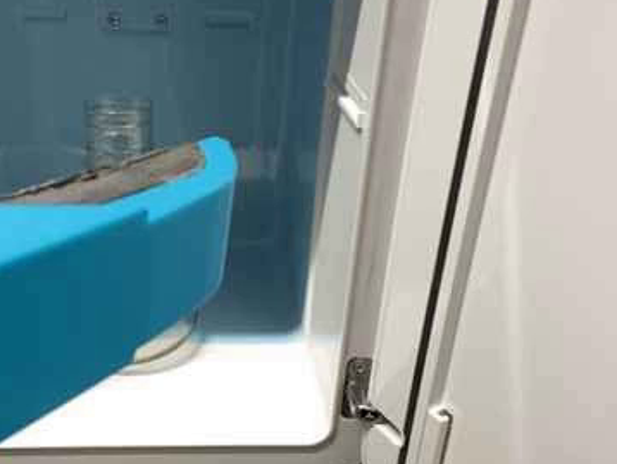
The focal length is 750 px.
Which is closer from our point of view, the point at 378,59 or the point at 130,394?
the point at 378,59

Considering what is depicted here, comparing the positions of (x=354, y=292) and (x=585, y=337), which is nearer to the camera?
(x=585, y=337)

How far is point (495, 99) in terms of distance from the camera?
0.838 ft

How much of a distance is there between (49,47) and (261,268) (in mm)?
198

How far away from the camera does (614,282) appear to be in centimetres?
23.7

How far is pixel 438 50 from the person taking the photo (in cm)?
27.5

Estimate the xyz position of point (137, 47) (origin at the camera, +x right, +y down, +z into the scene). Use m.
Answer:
(-0.108, -0.117, 0.469)

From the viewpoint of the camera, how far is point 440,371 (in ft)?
0.99

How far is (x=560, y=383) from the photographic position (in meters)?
0.26

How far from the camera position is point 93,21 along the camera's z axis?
0.46 metres

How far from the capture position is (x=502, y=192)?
10.47 inches

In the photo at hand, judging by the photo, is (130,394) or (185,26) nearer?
(130,394)

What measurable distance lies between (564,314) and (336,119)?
144 mm

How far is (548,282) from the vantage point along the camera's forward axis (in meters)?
0.26

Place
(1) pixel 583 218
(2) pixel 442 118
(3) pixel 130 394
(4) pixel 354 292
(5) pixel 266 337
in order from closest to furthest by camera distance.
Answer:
(1) pixel 583 218, (2) pixel 442 118, (4) pixel 354 292, (3) pixel 130 394, (5) pixel 266 337

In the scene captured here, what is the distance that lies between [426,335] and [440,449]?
4.8 centimetres

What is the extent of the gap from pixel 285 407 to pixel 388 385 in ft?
0.25

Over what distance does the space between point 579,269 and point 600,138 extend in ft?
0.14

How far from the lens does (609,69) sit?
0.745 ft

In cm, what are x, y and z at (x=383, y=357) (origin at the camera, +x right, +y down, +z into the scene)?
(3.2, 5.5, 33.2)

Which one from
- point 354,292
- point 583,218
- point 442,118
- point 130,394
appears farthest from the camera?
point 130,394

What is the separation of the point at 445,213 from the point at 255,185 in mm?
262

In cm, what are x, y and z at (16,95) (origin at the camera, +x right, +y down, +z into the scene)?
(-18.7, -8.7, 46.7)
